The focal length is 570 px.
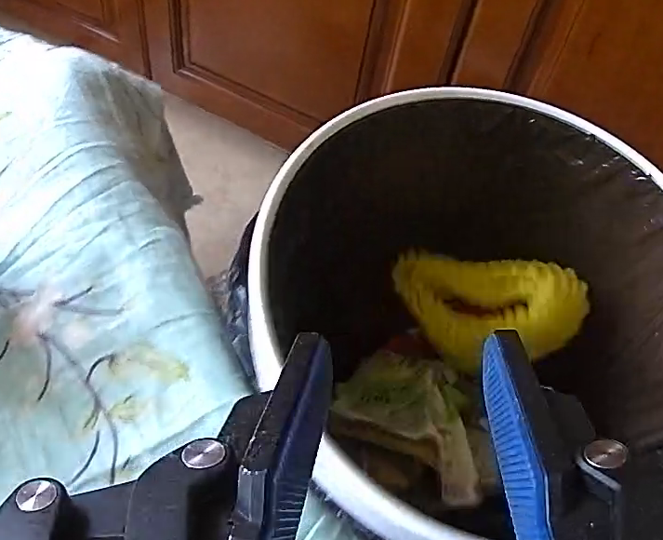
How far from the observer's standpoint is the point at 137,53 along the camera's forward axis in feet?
2.657

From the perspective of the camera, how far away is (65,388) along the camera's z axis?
0.598 feet

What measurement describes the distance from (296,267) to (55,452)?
0.365 ft

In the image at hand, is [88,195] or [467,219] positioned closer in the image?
[88,195]

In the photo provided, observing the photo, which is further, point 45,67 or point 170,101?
point 170,101

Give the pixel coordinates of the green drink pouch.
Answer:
(405,413)

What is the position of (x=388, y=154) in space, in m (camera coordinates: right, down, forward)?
(0.024, -0.050, 0.243)

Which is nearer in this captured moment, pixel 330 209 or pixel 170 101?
pixel 330 209

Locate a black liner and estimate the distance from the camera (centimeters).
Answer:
[628,177], 24.0 centimeters

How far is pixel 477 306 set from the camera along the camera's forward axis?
0.271 m

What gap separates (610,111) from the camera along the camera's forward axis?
509mm

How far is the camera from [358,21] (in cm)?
57.6

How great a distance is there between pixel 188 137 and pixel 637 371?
0.725 metres

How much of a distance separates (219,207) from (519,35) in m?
0.456

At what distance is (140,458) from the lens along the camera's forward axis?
0.172 metres

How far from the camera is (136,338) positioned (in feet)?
0.629

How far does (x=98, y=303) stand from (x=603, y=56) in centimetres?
48.3

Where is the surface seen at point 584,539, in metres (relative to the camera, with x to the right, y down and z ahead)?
(0.032, 0.037, 0.065)

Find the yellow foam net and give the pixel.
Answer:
[488,303]

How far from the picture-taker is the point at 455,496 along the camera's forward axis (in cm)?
22.5
